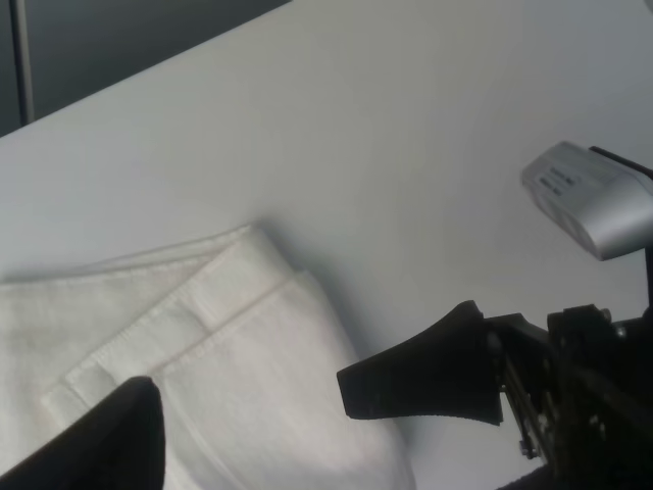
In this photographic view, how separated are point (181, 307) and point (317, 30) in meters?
0.249

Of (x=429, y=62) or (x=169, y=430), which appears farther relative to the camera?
(x=429, y=62)

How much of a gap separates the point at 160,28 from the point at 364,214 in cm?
30.8

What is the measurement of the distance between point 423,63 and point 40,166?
297 mm

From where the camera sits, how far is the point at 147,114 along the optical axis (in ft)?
1.386

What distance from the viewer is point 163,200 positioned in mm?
411

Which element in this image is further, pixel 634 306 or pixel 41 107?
pixel 41 107

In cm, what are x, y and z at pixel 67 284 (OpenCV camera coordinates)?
(-15.3, 2.5, 37.1)

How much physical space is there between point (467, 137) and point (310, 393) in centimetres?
24.7

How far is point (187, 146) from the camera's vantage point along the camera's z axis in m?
0.427

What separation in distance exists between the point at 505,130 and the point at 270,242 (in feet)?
0.741

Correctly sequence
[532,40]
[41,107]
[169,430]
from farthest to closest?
1. [41,107]
2. [532,40]
3. [169,430]

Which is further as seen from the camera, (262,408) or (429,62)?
(429,62)

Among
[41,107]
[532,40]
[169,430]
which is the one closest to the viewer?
[169,430]

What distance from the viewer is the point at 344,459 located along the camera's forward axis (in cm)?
36.6

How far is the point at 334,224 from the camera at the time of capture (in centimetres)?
45.2

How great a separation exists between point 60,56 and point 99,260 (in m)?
0.308

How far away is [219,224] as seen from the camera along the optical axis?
420 millimetres

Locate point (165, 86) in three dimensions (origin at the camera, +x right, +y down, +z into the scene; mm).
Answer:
(-111, -108, 433)

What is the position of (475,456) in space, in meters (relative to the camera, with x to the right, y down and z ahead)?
(0.101, 0.145, 0.421)

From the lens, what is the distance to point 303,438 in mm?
364

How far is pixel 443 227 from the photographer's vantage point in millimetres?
477

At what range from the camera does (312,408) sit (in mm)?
371
